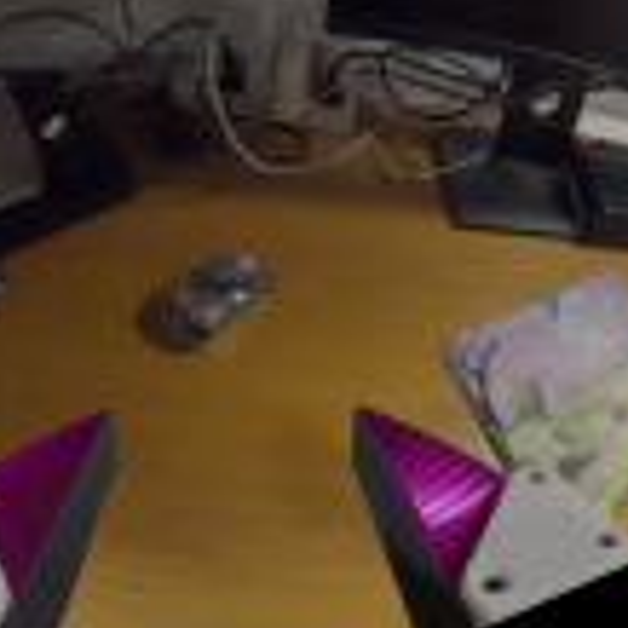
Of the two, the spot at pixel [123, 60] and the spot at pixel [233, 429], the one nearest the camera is the spot at pixel [233, 429].
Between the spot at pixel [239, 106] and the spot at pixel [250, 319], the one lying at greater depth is the spot at pixel [239, 106].
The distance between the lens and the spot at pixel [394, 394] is 38.8 cm.
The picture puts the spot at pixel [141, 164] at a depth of 52.3 cm.
